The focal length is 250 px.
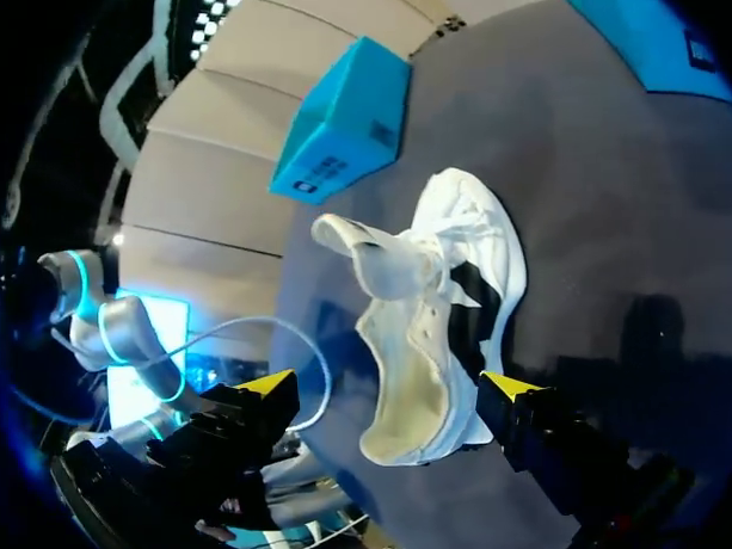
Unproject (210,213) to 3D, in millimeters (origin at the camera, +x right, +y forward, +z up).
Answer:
(-1097, 1491, 436)

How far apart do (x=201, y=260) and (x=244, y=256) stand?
1.109 feet

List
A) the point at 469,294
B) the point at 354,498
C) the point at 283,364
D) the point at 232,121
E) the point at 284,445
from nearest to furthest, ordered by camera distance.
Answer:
the point at 469,294 < the point at 354,498 < the point at 283,364 < the point at 232,121 < the point at 284,445

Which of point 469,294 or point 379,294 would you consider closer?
point 379,294

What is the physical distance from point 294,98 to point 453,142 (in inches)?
84.54

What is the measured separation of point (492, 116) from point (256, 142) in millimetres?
1738

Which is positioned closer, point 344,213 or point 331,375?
point 331,375

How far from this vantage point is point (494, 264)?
0.19m

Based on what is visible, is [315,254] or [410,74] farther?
[315,254]

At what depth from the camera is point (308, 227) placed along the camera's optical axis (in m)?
0.70

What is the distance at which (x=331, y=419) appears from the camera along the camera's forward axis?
17.18 inches

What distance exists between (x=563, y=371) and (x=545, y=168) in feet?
0.64

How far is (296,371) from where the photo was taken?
612 millimetres

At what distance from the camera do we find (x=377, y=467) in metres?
0.31

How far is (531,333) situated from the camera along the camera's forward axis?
18.5cm

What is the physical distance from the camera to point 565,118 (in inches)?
6.54

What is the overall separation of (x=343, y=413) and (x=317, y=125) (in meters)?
0.78

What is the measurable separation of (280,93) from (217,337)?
2072 millimetres

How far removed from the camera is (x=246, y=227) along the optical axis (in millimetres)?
1656

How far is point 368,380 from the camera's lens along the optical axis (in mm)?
363

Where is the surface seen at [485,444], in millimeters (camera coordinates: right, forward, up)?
(117, 190, -172)

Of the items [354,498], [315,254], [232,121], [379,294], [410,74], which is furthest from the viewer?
[232,121]

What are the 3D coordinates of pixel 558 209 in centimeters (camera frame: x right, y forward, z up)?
(17.6, 17.8, 6.3)
